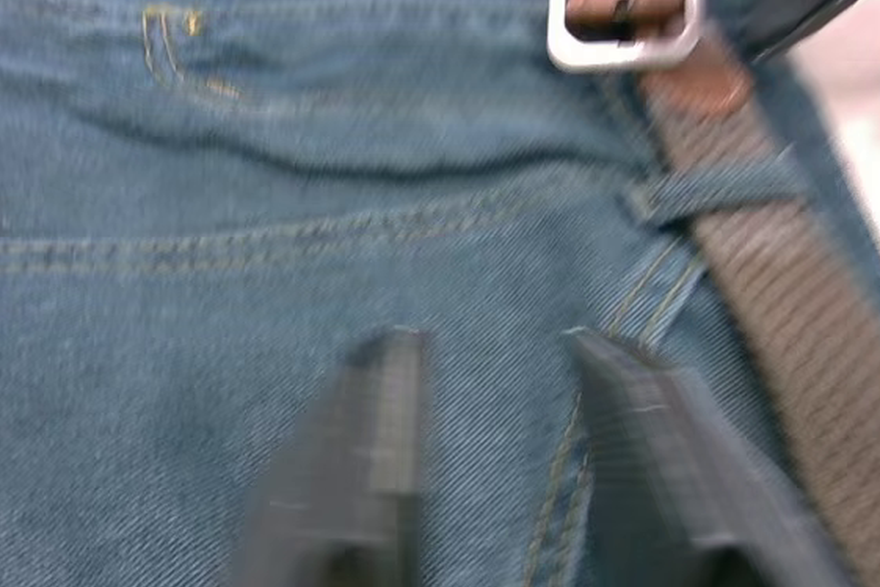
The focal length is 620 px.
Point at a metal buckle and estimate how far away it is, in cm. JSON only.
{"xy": [573, 54], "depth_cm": 18.2}
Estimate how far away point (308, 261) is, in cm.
15.4
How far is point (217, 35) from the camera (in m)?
0.182
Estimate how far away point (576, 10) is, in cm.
18.7
